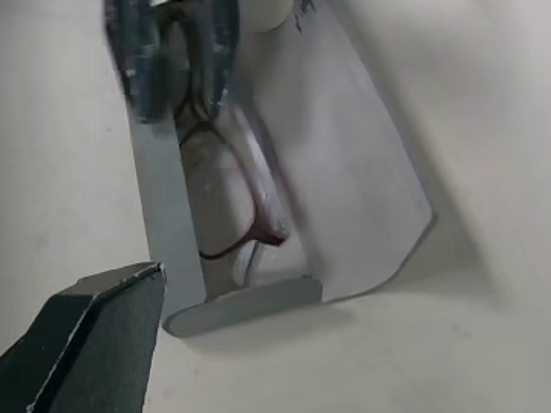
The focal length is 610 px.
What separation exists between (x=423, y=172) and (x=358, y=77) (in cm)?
5.0

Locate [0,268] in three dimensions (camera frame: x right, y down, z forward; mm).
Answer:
(-103, 23, 228)

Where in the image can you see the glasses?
[233,179]

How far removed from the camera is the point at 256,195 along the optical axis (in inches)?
9.22

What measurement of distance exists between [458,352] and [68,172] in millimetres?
167

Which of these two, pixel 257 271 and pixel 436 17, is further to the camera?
pixel 436 17

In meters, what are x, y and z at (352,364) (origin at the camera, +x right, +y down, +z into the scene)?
(0.027, 0.056, 0.211)

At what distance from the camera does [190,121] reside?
250mm

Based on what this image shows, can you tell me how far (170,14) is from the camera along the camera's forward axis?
0.25 m

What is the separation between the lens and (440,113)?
266mm

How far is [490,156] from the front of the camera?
0.837 ft

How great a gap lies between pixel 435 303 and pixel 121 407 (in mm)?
162

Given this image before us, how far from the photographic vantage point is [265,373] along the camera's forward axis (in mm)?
210

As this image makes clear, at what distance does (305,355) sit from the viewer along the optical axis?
213mm

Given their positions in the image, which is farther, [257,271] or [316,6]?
[316,6]

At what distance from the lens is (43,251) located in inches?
9.10

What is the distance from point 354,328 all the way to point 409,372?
25 mm
